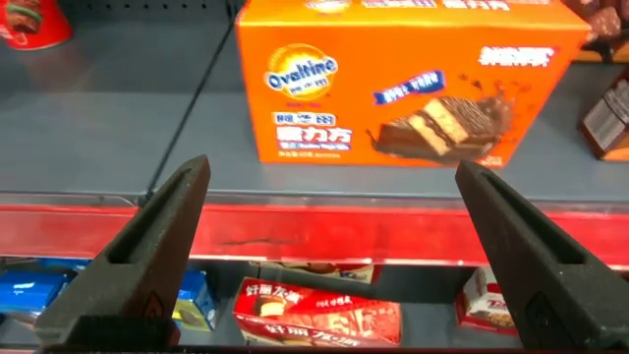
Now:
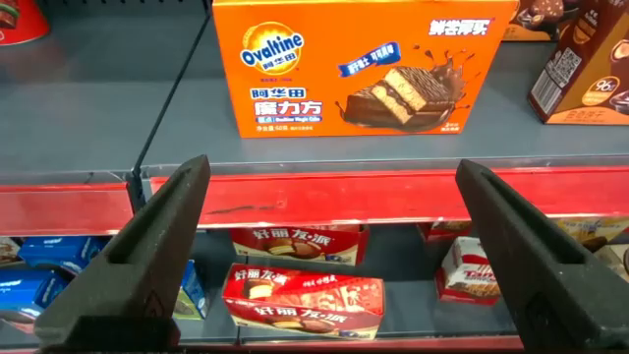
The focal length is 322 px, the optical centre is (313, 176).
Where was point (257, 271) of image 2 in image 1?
[269, 287]
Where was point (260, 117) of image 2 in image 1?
[283, 142]
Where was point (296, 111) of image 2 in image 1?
[323, 138]
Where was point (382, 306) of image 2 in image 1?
[399, 333]
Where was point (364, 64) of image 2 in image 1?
[403, 92]
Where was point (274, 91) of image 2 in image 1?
[300, 117]
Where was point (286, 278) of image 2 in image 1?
[299, 297]
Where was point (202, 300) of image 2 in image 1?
[212, 312]
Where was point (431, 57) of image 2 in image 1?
[480, 88]
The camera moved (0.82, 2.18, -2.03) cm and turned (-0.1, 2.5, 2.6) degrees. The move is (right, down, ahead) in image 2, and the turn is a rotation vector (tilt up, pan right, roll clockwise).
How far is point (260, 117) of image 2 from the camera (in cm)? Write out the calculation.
In image 1: (283, 142)
Lens distortion: small
Without the rotation = (283, 142) rotated by (0.1, -2.5, -2.6) degrees = (267, 143)
Parallax in y = 143 - 117 = 26 px
Pixels from centre = 143 - 176 = -33 px
Depth = (focal length × move down - pixels from centre × move ahead) / parallax = (322 × 2.18 - (-33) × (-2.03)) / 26 = (701.96 - 66.99) / 26 = 634.97 / 26 = 24.4 cm
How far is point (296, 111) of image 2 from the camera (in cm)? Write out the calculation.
In image 1: (323, 138)
Lens distortion: small
Without the rotation = (323, 138) rotated by (0.1, -2.5, -2.6) degrees = (307, 137)
Parallax in y = 137 - 111 = 26 px
Pixels from centre = 137 - 176 = -39 px
Depth = (focal length × move down - pixels from centre × move ahead) / parallax = (322 × 2.18 - (-39) × (-2.03)) / 26 = (701.96 - 79.17) / 26 = 622.79 / 26 = 24.0 cm
